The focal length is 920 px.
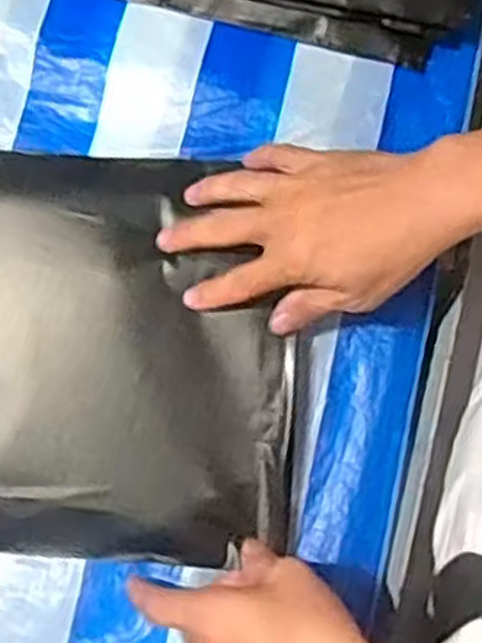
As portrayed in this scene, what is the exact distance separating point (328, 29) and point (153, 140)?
0.456ft

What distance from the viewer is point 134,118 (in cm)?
60.6

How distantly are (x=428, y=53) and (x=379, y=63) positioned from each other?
0.112 ft

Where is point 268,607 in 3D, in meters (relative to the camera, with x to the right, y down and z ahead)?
(0.014, 0.146, 0.490)

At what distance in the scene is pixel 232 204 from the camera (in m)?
0.56

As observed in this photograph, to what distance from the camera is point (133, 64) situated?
609 millimetres

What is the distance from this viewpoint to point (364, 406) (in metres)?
0.59

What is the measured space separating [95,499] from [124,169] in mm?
208

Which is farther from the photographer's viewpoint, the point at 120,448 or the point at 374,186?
the point at 120,448

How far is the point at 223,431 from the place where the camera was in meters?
0.57

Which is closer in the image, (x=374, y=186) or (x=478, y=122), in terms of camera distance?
(x=374, y=186)

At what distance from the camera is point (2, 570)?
1.891 ft

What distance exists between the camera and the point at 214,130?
0.60 meters

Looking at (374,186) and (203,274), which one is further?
(203,274)

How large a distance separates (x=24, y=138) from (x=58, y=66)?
55mm

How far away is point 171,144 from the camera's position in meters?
0.60

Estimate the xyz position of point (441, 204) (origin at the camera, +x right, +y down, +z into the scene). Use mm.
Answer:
(108, -63, 492)

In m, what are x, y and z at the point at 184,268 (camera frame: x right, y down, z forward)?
(-0.036, -0.034, 0.577)

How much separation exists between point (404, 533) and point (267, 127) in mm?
271

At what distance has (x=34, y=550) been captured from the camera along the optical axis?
57.3cm

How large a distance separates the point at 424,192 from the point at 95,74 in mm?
249
